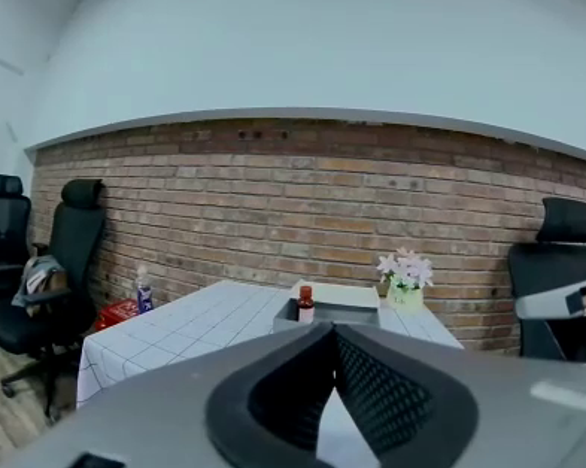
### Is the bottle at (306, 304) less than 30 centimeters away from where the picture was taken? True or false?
false

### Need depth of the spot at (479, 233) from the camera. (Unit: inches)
28.0 inches

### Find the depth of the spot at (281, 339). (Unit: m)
0.101 meters

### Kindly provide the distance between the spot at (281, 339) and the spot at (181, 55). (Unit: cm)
128.5 centimeters

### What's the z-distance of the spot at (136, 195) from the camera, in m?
1.074 meters

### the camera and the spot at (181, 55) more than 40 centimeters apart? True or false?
true

